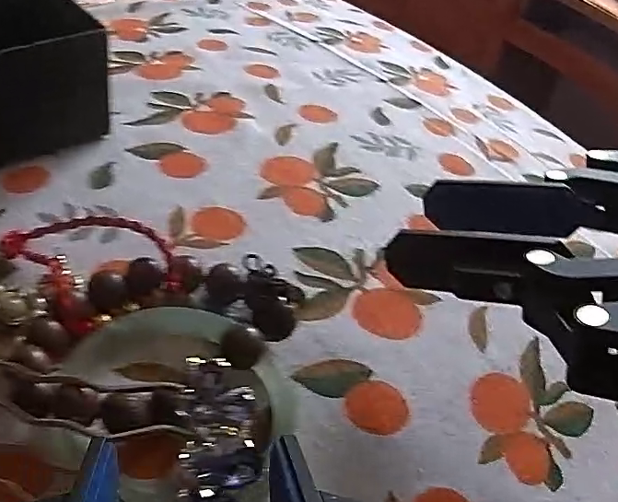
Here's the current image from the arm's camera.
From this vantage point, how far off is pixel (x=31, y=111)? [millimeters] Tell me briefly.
In camera coordinates, pixel (x=31, y=111) has a depth of 220mm.
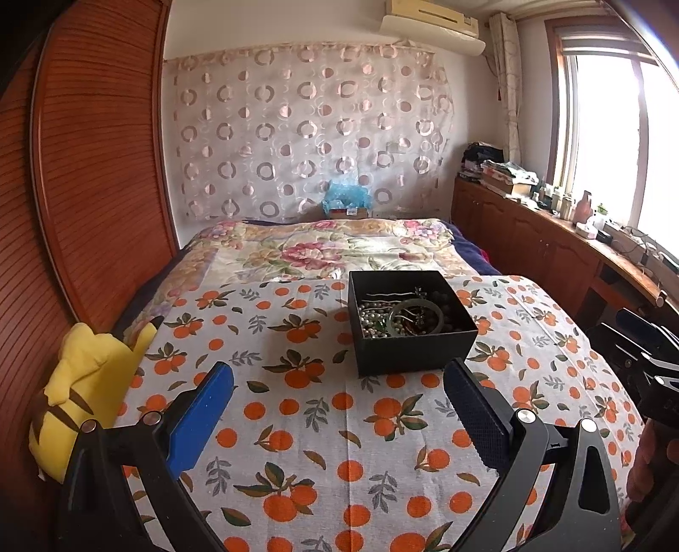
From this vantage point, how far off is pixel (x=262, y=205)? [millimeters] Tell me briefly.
In camera coordinates, pixel (x=262, y=205) has a depth of 1980mm.
